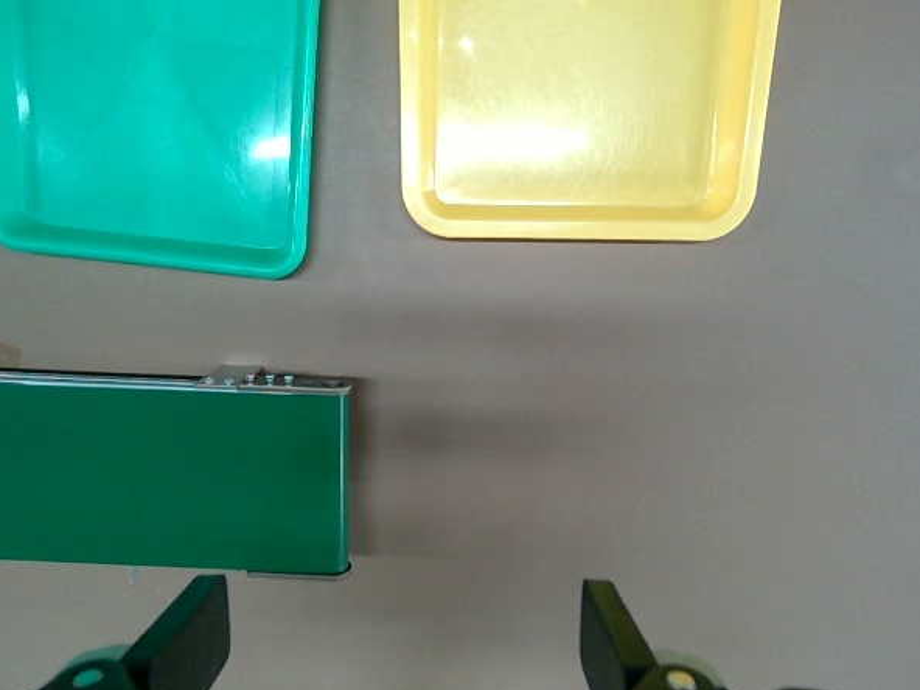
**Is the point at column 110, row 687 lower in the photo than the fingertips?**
Yes.

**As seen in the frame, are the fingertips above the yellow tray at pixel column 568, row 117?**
No.

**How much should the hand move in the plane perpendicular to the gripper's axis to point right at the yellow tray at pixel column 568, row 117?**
Right: 10.4cm, then up: 22.2cm.

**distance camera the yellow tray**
Roughly 45.8cm.

